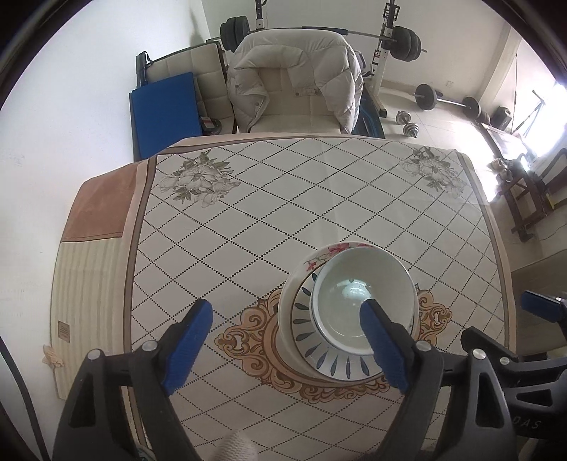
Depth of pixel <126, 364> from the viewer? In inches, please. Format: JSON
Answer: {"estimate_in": 2.5}
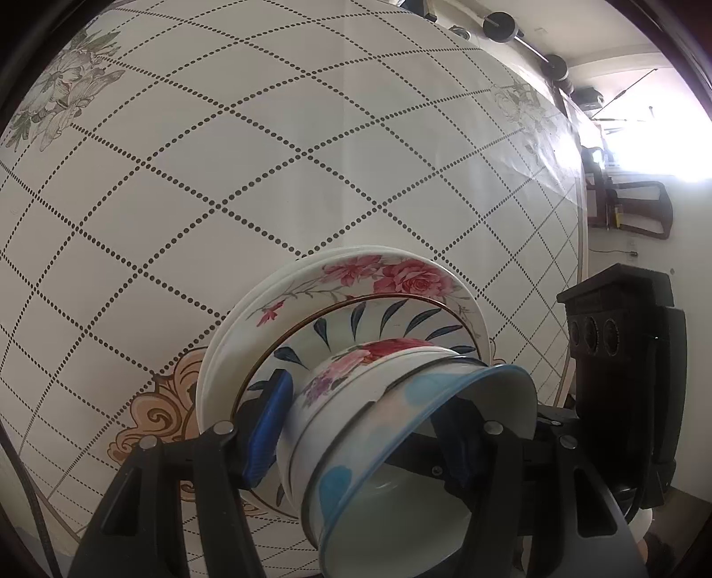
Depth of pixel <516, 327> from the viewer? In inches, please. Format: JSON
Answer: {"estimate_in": 10.2}
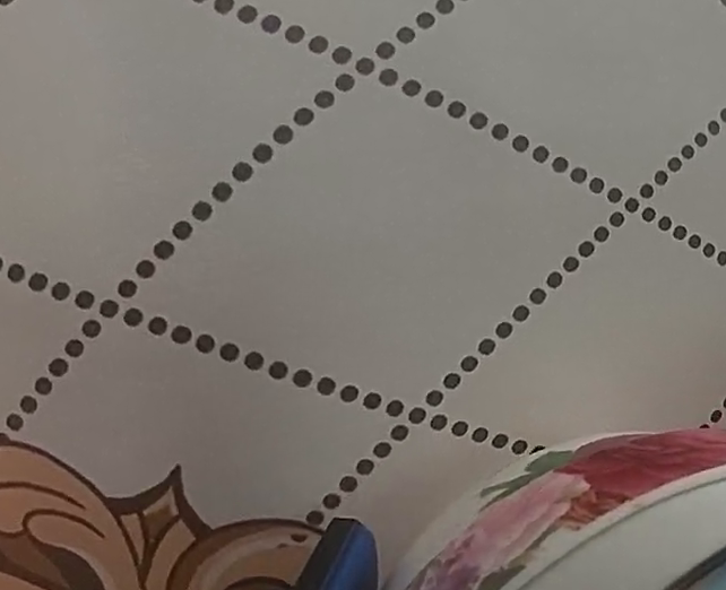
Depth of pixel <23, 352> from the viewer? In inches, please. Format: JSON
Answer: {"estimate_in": 4.4}
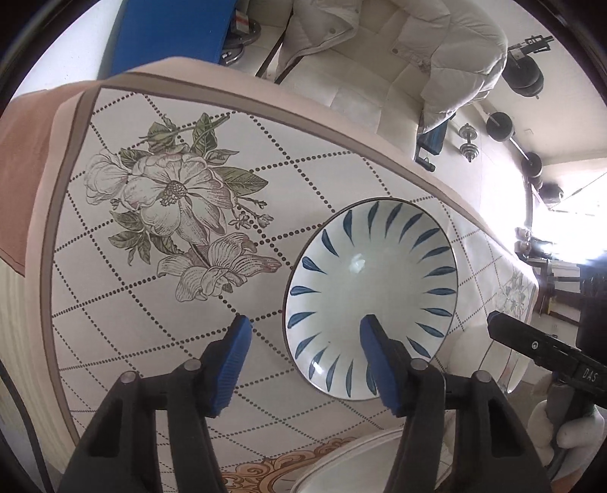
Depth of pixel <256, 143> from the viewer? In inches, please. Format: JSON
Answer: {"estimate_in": 6.4}
